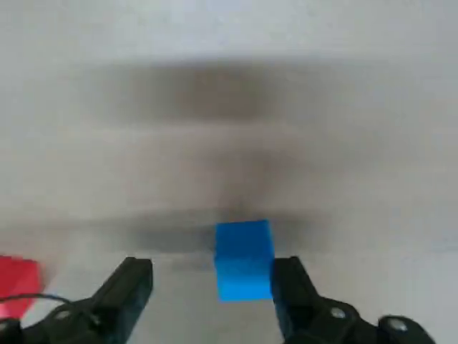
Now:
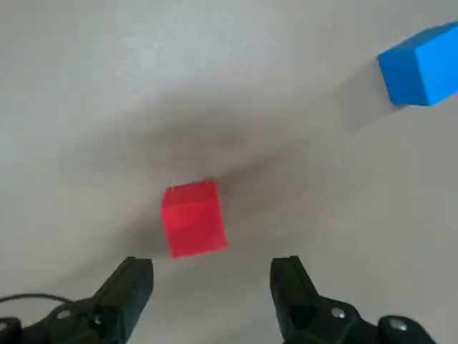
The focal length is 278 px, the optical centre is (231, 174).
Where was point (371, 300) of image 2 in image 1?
out of view
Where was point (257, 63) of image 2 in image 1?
[95, 188]
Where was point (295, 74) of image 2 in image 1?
[131, 210]
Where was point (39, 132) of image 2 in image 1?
out of view
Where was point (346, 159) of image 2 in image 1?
[166, 289]
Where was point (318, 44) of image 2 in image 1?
[159, 194]
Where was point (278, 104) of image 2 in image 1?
[108, 227]
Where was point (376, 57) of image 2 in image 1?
[215, 225]
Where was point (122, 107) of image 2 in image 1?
out of view
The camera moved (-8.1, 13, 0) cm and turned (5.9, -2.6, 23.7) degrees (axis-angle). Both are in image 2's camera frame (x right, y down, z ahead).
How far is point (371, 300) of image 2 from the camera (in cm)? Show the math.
Match in image 1: out of view, so can't triangulate
Depth by eye ~ 24.4 cm
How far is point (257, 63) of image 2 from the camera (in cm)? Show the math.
Match in image 1: (95, 188)
Lens distortion: small
Without the rotation = (95, 188) rotated by (-5.9, 2.6, -23.7) degrees = (130, 267)
Disparity in y = 267 - 63 = 204 px
Pixels from centre = 267 - 174 = 93 px
Depth = (focal length * move down - pixels from centre * move ahead) / disparity = (278 * 13 - 93 * 0) / 204 = (3614 - 0) / 204 = 3614 / 204 = 17.7 cm
